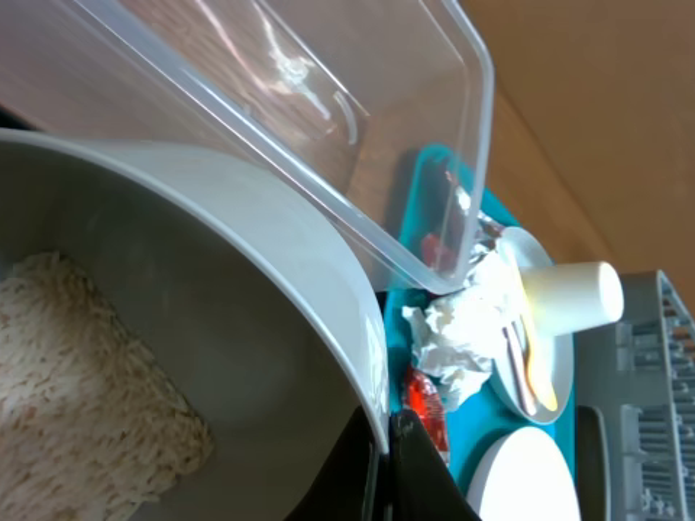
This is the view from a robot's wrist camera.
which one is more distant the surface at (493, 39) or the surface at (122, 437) The surface at (493, 39)
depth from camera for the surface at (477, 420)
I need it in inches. 14.6 in
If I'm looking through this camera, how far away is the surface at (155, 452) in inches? 5.2 in
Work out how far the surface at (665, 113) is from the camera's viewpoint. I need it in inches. 20.5 in
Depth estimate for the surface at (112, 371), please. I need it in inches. 5.1 in
